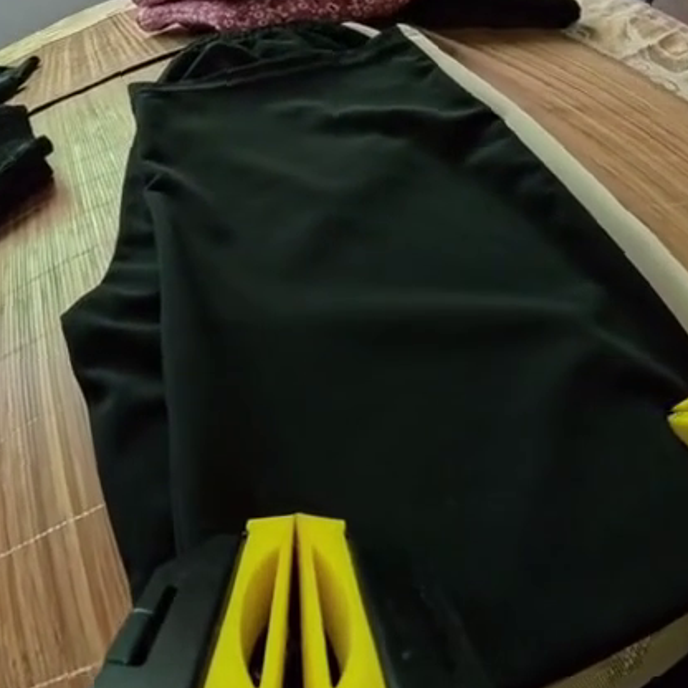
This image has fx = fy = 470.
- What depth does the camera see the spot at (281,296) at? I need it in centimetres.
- Roughly 24.6 centimetres from the viewpoint.
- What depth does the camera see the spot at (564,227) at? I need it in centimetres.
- Roughly 26.5 centimetres from the viewpoint.
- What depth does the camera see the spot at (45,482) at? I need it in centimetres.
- Roughly 20.0 centimetres from the viewpoint.
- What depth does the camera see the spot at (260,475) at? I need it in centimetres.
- Roughly 18.2 centimetres from the viewpoint.
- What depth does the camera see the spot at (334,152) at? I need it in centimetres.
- Roughly 33.3 centimetres from the viewpoint.
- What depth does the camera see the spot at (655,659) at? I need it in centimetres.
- Roughly 16.0 centimetres from the viewpoint.
